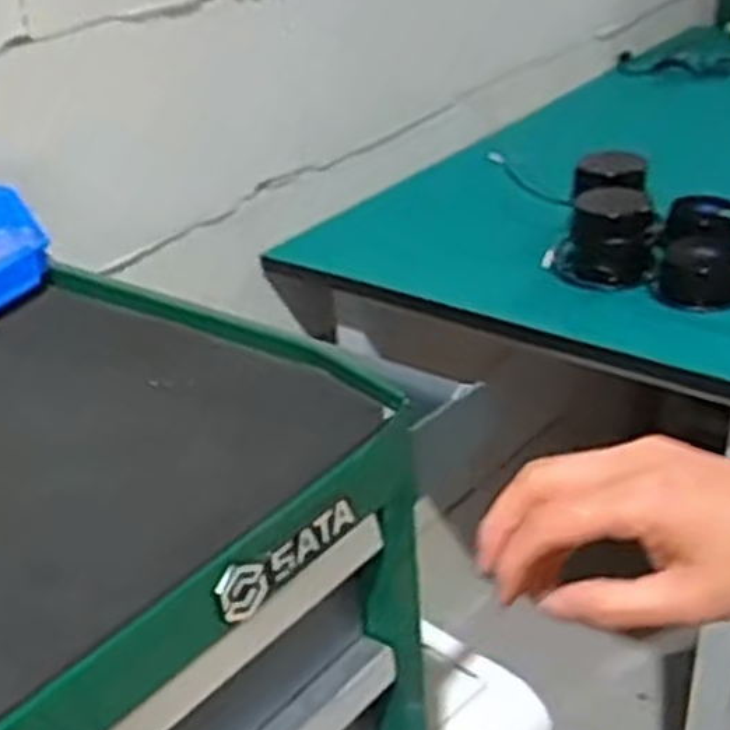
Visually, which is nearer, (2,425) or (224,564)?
(224,564)

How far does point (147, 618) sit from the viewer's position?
1.551 feet

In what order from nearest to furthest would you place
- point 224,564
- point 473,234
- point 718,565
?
point 718,565, point 224,564, point 473,234

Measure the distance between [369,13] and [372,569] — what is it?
1002 millimetres

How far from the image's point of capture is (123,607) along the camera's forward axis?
0.482 meters

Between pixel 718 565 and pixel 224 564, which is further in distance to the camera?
pixel 224 564

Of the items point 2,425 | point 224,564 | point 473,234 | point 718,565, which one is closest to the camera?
point 718,565

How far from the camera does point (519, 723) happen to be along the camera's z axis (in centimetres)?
102.5

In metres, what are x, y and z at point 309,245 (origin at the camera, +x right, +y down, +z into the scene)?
(-0.060, -0.122, 1.139)

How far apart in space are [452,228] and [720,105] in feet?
1.596

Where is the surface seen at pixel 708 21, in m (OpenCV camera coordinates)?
(0.533, -0.526, 1.780)

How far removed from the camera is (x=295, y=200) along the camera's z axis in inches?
46.28

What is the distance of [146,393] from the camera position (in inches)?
25.34

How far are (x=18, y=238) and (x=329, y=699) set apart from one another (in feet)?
1.315

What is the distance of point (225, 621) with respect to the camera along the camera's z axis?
19.76 inches

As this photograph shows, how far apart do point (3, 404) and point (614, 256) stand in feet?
1.925

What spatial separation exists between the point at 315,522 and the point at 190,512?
66 millimetres

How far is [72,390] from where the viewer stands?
640 mm

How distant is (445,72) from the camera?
5.089ft

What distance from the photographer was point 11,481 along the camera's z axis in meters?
0.569

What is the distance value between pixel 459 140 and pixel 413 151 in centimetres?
12.4

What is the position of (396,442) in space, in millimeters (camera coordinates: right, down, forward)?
(17, 44, 591)
